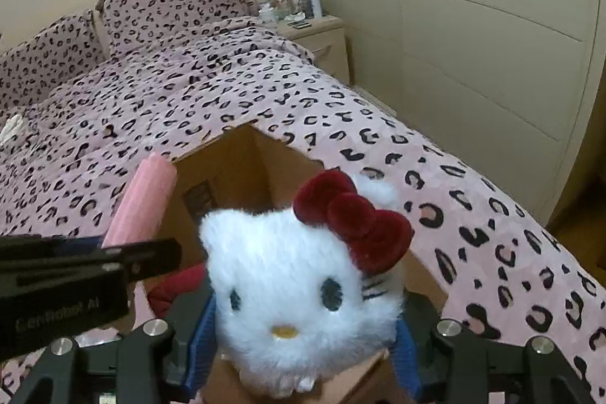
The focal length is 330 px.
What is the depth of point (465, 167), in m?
0.466
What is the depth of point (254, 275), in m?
0.090
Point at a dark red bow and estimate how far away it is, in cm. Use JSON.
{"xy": [378, 236], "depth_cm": 8.2}
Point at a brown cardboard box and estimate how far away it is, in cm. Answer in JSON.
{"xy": [246, 170], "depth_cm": 32.4}
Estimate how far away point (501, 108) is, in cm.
88.3
